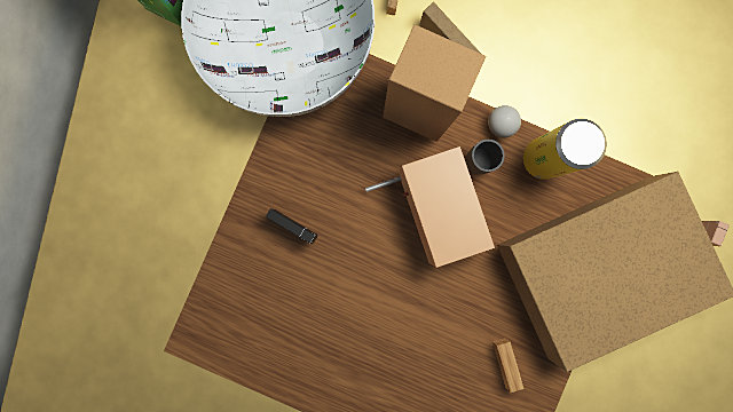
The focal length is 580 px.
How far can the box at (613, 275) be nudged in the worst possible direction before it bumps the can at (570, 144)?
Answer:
About 1.9 in.
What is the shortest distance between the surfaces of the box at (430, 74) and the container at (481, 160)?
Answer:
About 1.6 in.
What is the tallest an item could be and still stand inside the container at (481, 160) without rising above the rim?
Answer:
About 2.0 in.
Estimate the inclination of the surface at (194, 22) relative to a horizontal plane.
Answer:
About 75°.
